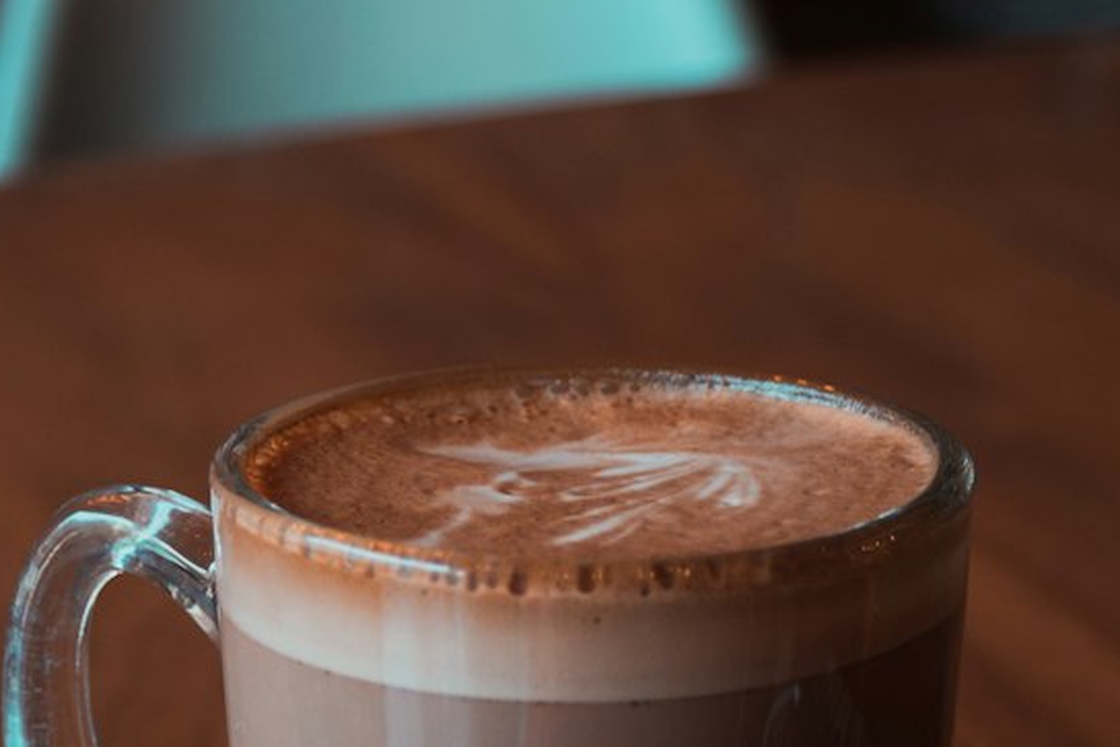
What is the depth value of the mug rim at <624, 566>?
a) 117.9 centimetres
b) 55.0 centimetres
b) 55.0 centimetres
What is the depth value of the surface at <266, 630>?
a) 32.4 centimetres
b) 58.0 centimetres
b) 58.0 centimetres
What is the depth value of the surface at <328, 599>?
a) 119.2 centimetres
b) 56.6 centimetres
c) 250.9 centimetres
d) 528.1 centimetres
b) 56.6 centimetres
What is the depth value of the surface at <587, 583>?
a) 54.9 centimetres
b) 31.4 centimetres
a) 54.9 centimetres
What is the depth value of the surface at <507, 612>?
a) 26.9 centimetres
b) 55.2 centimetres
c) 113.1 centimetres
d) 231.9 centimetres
b) 55.2 centimetres
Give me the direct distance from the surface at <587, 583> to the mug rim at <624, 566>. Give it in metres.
0.005 metres
